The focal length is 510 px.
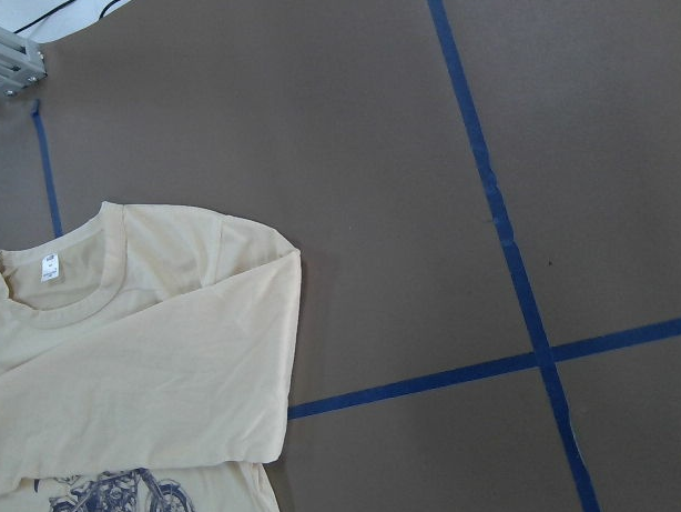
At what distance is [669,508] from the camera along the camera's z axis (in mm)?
302

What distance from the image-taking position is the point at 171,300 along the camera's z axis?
0.432 metres

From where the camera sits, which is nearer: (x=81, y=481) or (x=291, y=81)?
(x=291, y=81)

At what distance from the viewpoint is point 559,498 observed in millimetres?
325

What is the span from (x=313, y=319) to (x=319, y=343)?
1.9 cm

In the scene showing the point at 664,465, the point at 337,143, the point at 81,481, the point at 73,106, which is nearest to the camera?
the point at 664,465

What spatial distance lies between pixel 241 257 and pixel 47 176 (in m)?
0.247

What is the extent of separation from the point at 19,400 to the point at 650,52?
604 mm

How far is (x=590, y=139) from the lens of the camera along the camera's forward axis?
0.331 metres

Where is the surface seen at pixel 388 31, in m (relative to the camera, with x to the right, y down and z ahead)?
(0.036, -0.169, 0.388)

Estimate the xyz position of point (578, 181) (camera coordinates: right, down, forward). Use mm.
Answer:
(154, -48, 332)

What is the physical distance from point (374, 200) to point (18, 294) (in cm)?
38.1

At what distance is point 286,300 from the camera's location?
1.277ft

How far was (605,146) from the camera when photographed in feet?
1.075

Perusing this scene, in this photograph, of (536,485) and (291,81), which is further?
(291,81)

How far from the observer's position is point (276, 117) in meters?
0.420

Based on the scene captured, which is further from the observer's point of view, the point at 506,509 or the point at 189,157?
the point at 189,157

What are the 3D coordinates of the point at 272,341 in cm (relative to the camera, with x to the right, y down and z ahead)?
(-5.2, 6.5, 39.2)

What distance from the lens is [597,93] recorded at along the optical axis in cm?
33.1

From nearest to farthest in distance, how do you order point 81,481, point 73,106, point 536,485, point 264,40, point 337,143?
1. point 536,485
2. point 337,143
3. point 264,40
4. point 81,481
5. point 73,106

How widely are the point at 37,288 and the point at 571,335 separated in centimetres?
48.2

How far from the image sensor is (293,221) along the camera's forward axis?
0.410 meters

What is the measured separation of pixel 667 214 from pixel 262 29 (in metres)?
0.334
